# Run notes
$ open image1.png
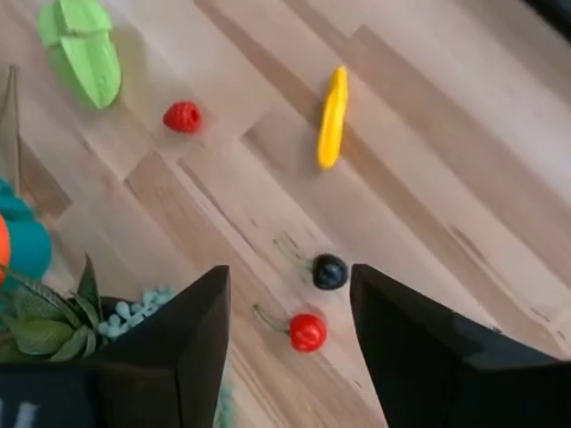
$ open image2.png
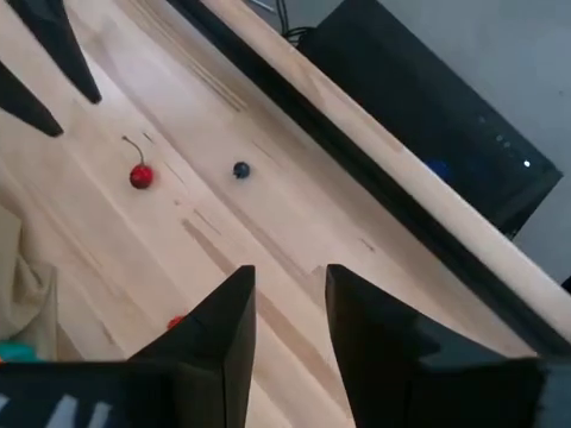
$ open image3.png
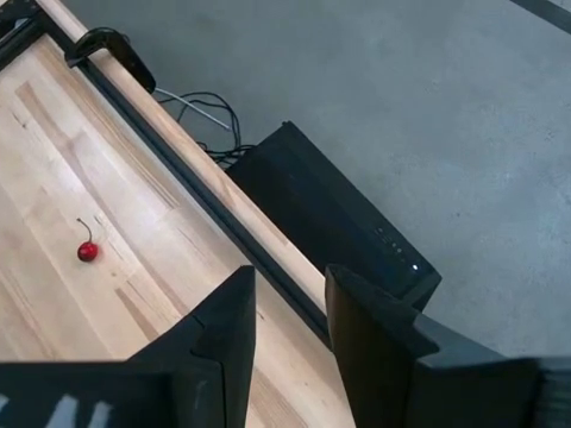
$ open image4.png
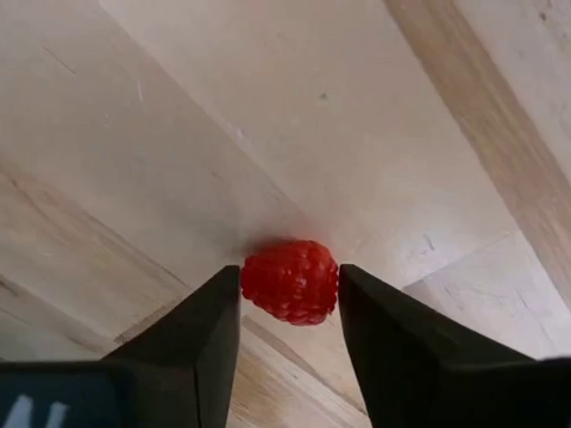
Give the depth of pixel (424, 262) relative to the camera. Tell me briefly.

In this image, the depth of pixel (424, 262) is roughly 0.120 m.

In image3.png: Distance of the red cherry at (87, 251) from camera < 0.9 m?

yep

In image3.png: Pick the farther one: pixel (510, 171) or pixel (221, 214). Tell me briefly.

Between pixel (510, 171) and pixel (221, 214), the more distant from the lens is pixel (510, 171).

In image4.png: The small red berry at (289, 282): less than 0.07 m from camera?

nope

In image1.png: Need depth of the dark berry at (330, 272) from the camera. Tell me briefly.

The range from the camera to the dark berry at (330, 272) is 0.251 m.

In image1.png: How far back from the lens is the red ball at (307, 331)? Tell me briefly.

From the lens, the red ball at (307, 331) is about 0.261 m away.

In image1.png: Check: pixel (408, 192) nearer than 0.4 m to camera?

yep

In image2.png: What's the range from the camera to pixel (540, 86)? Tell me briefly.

Along the camera's viewing axis, pixel (540, 86) is 1.083 m out.

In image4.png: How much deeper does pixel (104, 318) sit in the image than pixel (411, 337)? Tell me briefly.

The camera's distance to pixel (104, 318) is greater than its distance to pixel (411, 337) by 0.064 m.

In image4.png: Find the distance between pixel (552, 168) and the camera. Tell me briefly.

Pixel (552, 168) appears at a camera distance of 0.102 m.

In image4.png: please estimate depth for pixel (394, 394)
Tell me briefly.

The range from the camera to pixel (394, 394) is 0.073 m.

